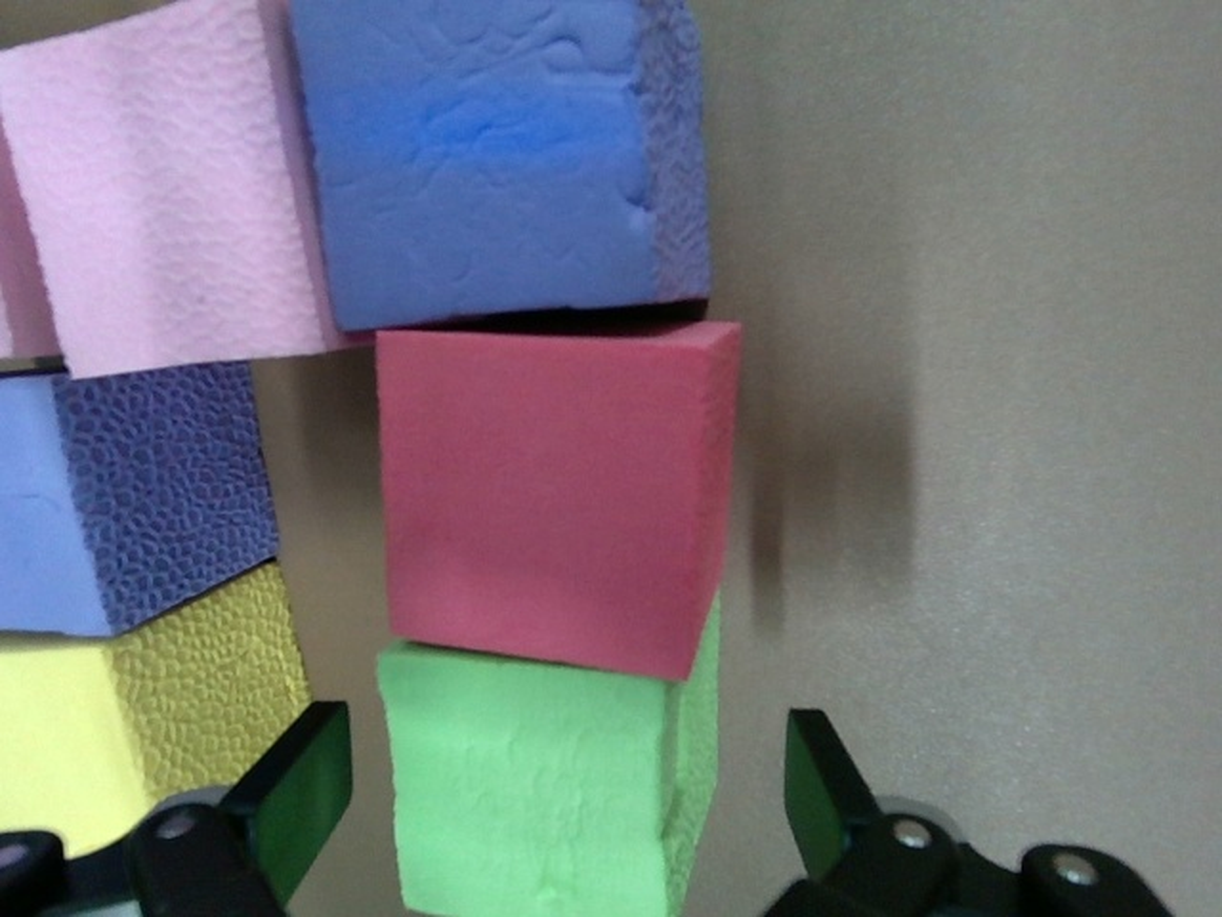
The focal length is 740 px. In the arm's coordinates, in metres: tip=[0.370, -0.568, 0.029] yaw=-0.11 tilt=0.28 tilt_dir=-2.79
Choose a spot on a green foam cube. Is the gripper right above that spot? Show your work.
Green foam cube: at (535, 784)
Where the gripper would land: (570, 746)
Error right in the image ≈ 0.001 m
Error up in the image ≈ 0.007 m, ignoring height (the point only appears below the landing spot because of the viewpoint)
Image right, in the arm's axes = (cos(yaw), sin(yaw)) = (cos(-0.11), sin(-0.11)) = (0.994, -0.110)
Image up, in the arm's axes = (-sin(yaw), cos(yaw)) = (0.110, 0.994)
Move = error right × image right + error up × image up = 0.001 × (0.994, -0.110) + 0.007 × (0.110, 0.994) = (0.002, 0.007) m
Goal = tip + move = (0.370, -0.568) + (0.002, 0.007) = (0.372, -0.561) m
Distance to move = √(0.002² + 0.007²) = 0.007 m
Lined up (within 0.02 m)? 0.007 < 0.02, so yes
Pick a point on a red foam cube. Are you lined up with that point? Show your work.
Red foam cube: at (554, 497)
Where the gripper would land: (570, 746)
Error right in the image ≈ 0.007 m, ignoring height (the point only appears left of the landing spot because of the viewpoint)
Error up in the image ≈ 0.063 m
Image right, in the arm's axes = (cos(yaw), sin(yaw)) = (cos(-0.11), sin(-0.11)) = (0.994, -0.110)
Image up, in the arm's axes = (-sin(yaw), cos(yaw)) = (0.110, 0.994)
Move = error right × image right + error up × image up = 0.007 × (0.994, -0.110) + 0.063 × (0.110, 0.994) = (0.014, 0.062) m
Goal = tip + move = (0.370, -0.568) + (0.014, 0.062) = (0.384, -0.506) m
Distance to move = √(0.014² + 0.062²) = 0.064 m
Lined up (within 0.02 m)? 0.064 ≥ 0.02, so no
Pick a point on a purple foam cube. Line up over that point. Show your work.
Purple foam cube: at (176, 201)
Where the gripper would land: (570, 746)
Error right in the image ≈ -0.061 m
Error up in the image ≈ 0.116 m
Image right, in the arm's axes = (cos(yaw), sin(yaw)) = (cos(-0.11), sin(-0.11)) = (0.994, -0.110)
Image up, in the arm's axes = (-sin(yaw), cos(yaw)) = (0.110, 0.994)
Move = error right × image right + error up × image up = -0.061 × (0.994, -0.110) + 0.116 × (0.110, 0.994) = (-0.048, 0.122) m
Goal = tip + move = (0.370, -0.568) + (-0.048, 0.122) = (0.322, -0.446) m
Distance to move = √((-0.048)² + 0.122²) = 0.131 m
Already lined up (within 0.02 m)? 0.131 ≥ 0.02, so no
